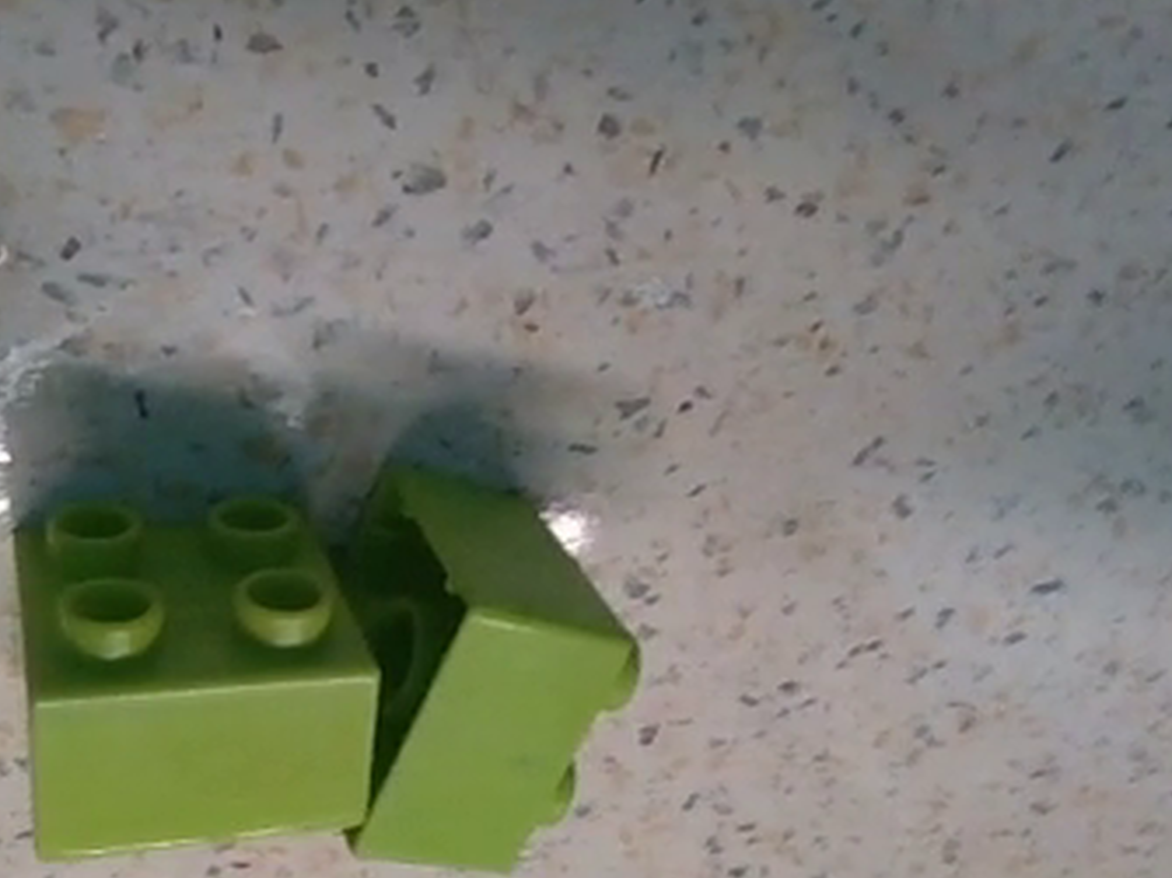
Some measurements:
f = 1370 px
Am I right that the green brick at pixel column 204, row 673 is wider than 2 cm?
yes

